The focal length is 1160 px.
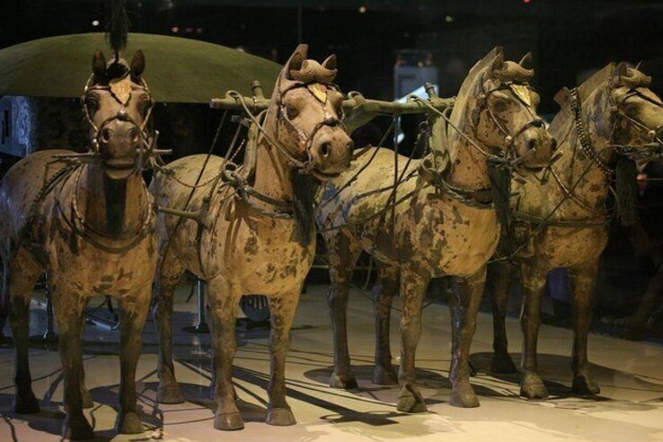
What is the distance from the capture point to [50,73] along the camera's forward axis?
8354 millimetres

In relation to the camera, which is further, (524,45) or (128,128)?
(524,45)

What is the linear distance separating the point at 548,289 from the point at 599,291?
55cm

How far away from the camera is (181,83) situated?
872 cm

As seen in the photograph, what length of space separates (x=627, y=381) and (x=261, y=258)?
332cm

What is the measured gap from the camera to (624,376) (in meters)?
8.68

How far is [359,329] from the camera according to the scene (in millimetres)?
10945

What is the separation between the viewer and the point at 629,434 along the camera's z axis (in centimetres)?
687

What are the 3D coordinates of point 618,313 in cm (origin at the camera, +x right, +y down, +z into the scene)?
(273, 89, 1107)

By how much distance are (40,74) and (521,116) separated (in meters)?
3.53

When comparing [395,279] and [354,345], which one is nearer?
[395,279]

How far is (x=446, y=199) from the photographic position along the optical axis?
7.20m

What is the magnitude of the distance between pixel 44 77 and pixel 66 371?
2.74 meters

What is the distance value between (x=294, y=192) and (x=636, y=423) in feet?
8.43

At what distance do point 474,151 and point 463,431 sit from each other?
1698mm

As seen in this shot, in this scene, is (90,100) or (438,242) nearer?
(90,100)

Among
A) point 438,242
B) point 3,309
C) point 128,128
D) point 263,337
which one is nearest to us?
point 128,128

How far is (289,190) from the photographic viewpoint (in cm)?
667

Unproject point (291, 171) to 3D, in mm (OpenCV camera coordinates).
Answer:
(-229, -285, 6665)

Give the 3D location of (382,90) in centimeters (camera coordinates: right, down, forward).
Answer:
(52, -134, 1192)

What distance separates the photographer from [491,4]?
38.9 ft

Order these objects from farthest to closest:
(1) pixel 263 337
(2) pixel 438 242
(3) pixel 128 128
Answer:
(1) pixel 263 337, (2) pixel 438 242, (3) pixel 128 128

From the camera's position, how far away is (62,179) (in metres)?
6.59
